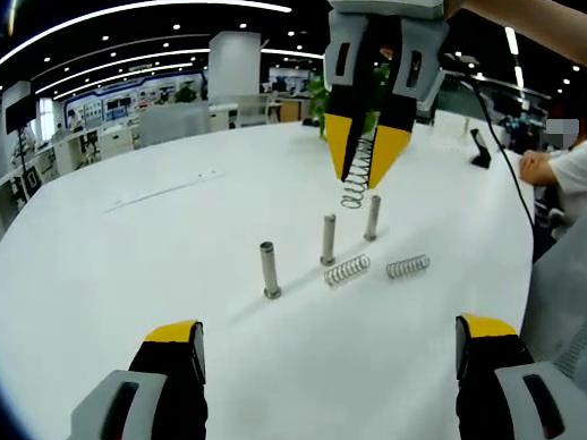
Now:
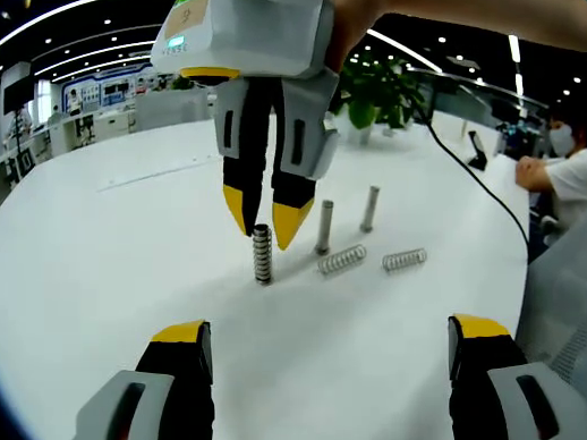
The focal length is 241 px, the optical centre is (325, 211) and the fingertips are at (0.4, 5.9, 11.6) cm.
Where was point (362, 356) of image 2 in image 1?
[368, 363]
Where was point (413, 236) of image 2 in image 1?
[416, 242]
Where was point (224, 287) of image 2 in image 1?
[233, 302]
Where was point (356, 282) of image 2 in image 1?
[361, 291]
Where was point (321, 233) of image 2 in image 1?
[325, 245]
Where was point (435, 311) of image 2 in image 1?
[440, 316]
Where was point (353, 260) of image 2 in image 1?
[358, 270]
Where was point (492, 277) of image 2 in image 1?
[496, 279]
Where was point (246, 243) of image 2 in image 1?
[254, 257]
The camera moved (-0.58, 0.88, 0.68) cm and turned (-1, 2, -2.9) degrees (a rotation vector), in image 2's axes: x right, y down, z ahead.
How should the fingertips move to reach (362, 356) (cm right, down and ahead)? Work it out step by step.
Match in image 1: (368, 363)
Lens distortion: too large to triangulate
Depth by eye ≈ 15.5 cm
Right of the camera ≈ 2.7 cm
Down from the camera ≈ 10.9 cm
From the fingertips = (right, down, depth) - fingertips = (2.7, 10.9, 15.5) - (0.4, 5.9, 11.6) = (2.3, 5.0, 3.9) cm
Would the fingertips close on that exact spot? no
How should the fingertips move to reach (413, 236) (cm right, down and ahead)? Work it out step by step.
Match in image 1: (416, 242)
Lens distortion: small
Corrected for the turn = (416, 242) rotated by (1, -2, 2.9) degrees = (405, 242)
Shift in x = 405 - 413 = -8 px, too small to triangulate
Depth by eye ≈ 31.2 cm
Right of the camera ≈ 11.9 cm
Down from the camera ≈ 3.4 cm
From the fingertips = (right, down, depth) - fingertips = (11.9, 3.4, 31.2) - (0.4, 5.9, 11.6) = (11.5, -2.5, 19.6) cm
Would the fingertips close on that exact spot? no
